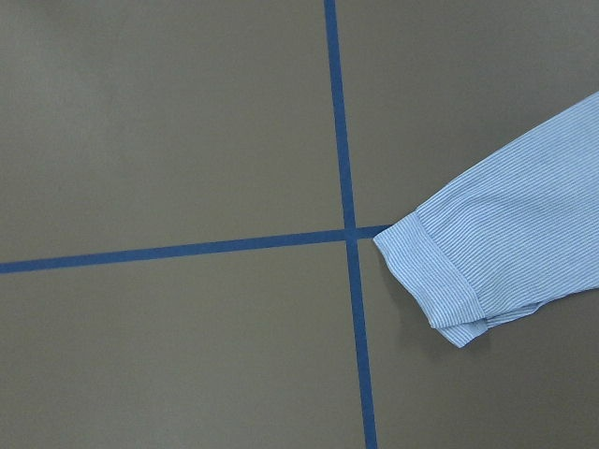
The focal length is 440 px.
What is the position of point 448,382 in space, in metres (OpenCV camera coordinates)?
(0.125, 0.130, 0.365)

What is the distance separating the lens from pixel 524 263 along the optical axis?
1.180 ft

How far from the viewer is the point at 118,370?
1.286 feet

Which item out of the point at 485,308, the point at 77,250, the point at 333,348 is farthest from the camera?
the point at 77,250

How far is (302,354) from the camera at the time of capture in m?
0.377

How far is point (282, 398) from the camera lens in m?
0.377

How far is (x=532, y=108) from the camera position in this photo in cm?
36.9

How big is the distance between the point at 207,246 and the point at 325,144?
0.139 meters

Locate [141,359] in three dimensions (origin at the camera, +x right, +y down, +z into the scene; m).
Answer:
(-0.142, 0.119, 0.391)

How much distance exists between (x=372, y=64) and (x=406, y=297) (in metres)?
0.207

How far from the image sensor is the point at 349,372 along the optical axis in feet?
1.224

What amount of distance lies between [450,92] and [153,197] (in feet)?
0.914

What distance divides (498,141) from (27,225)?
432 mm

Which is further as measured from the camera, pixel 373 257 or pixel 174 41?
pixel 174 41

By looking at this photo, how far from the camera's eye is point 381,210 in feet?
1.237

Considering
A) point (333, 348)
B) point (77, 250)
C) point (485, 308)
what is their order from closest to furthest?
1. point (485, 308)
2. point (333, 348)
3. point (77, 250)

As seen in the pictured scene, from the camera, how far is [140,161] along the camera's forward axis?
399 millimetres

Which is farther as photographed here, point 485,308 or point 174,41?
point 174,41

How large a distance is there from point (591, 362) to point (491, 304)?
9.8 centimetres

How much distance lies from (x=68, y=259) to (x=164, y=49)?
0.214 meters

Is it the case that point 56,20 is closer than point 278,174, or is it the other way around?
point 278,174

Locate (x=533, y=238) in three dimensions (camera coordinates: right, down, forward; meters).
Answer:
(0.194, 0.010, 0.362)

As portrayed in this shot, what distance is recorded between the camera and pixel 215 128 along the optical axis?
15.50 inches
